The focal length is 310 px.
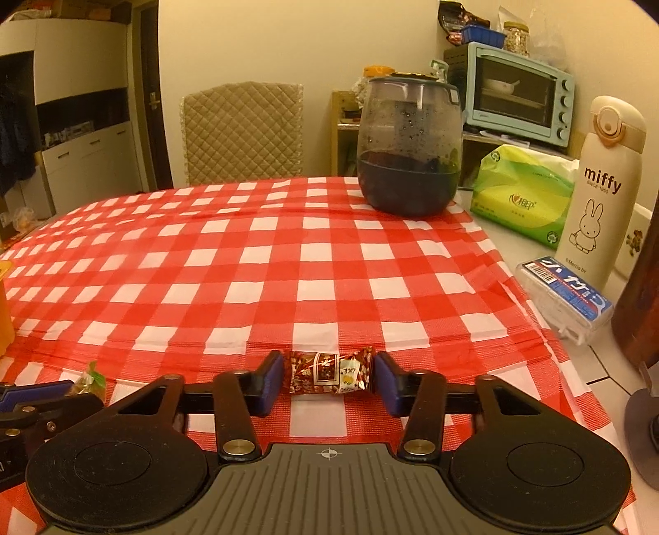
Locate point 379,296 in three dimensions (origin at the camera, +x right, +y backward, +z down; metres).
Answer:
(0.036, -0.221, 0.009)

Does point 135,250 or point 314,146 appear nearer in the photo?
point 135,250

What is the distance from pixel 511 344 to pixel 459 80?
1005 mm

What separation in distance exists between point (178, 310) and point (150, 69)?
10.813ft

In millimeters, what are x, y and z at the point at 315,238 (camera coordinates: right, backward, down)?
(-14, -294, -43)

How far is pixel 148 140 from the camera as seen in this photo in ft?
8.144

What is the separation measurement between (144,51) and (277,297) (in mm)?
3398

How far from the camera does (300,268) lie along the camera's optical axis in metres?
0.252

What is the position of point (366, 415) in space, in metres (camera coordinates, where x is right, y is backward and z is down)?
(0.018, -0.141, 0.065)

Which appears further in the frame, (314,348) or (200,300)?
(200,300)

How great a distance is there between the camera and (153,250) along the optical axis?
0.936ft

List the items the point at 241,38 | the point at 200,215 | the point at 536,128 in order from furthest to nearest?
the point at 241,38
the point at 536,128
the point at 200,215

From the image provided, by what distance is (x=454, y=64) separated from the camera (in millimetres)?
810

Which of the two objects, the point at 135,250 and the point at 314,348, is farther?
the point at 135,250

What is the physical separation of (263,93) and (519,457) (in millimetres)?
1080

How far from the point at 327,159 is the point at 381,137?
3.068 ft

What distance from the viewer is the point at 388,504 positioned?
0.041 m

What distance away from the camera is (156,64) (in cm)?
207.4

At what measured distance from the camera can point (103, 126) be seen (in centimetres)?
195.4

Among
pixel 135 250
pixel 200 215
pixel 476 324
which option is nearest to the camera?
pixel 476 324

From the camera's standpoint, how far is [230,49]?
0.912 m

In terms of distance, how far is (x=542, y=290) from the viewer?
18.8 centimetres

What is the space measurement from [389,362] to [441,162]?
262 mm
